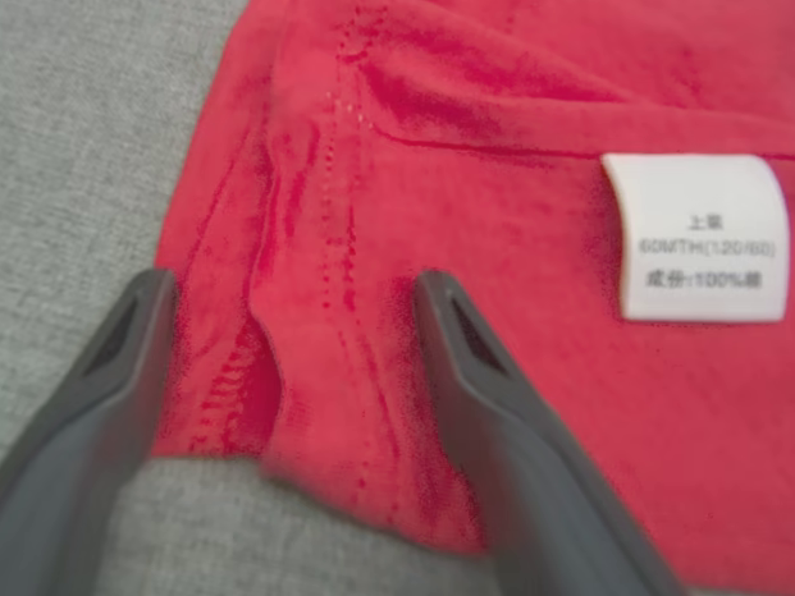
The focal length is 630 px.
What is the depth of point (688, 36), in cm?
14.1
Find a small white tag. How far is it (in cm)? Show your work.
Location: (704, 206)
Opposite edges: (624, 237), (789, 237)
Size in pixels = 789 - 624 = 165 px
Real size ≈ 2.7 cm
Distance from the camera = focal length · real size / size in pixels = 630 · 2.7 / 165 = 10.3 cm
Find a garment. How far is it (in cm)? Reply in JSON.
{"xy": [522, 21], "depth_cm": 14.3}
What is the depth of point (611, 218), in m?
0.112
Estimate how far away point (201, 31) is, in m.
0.138
